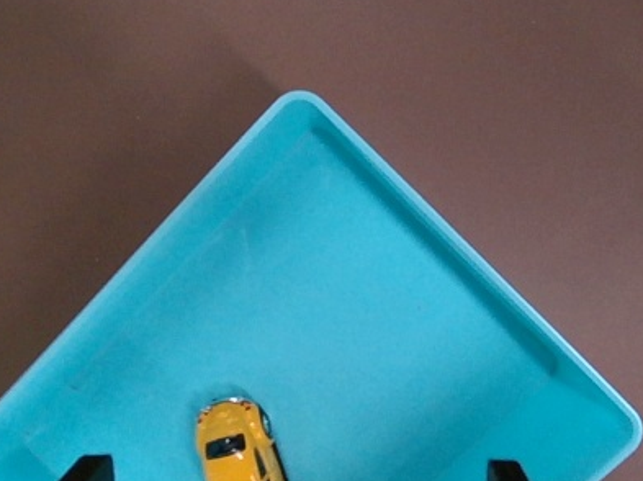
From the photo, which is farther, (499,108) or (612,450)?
(499,108)

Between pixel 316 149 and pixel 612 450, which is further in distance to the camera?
pixel 316 149

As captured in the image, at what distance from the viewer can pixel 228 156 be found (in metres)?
0.300

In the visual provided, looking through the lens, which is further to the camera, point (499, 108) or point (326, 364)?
point (326, 364)

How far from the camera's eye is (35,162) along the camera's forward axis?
1.341 ft

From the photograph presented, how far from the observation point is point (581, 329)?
0.399 meters

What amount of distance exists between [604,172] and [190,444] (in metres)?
0.322

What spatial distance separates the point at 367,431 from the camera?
16.49 inches

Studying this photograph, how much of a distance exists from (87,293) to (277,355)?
130 millimetres

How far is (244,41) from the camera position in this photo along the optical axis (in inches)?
15.31

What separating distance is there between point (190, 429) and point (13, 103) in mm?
239

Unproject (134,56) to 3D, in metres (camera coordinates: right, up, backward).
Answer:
(-0.115, 0.114, -0.395)

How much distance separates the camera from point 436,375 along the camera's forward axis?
410 mm

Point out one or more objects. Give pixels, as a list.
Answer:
- bin [476, 272]

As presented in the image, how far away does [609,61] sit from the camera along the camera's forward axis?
375 mm

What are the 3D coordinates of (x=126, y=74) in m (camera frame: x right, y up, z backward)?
(-0.120, 0.103, -0.397)

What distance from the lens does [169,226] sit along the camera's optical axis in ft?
1.009

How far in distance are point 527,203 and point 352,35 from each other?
0.491 ft
